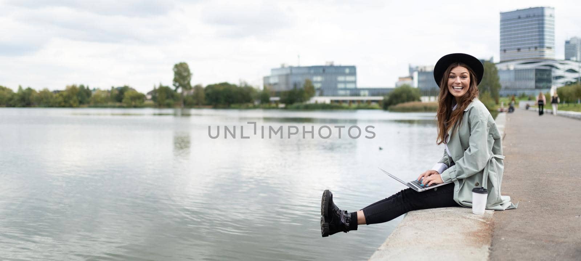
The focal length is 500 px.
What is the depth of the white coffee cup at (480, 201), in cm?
455.5
